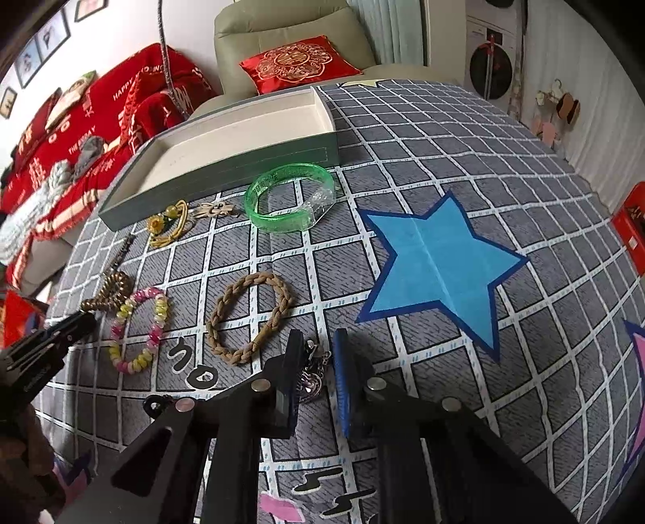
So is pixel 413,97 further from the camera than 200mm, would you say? Yes.
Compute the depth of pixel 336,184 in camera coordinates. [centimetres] 20.1cm.
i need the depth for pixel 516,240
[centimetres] 14.4cm.
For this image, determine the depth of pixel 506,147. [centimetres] 21.5cm.
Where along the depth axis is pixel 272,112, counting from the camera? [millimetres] 329mm.
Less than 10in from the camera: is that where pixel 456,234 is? Yes.
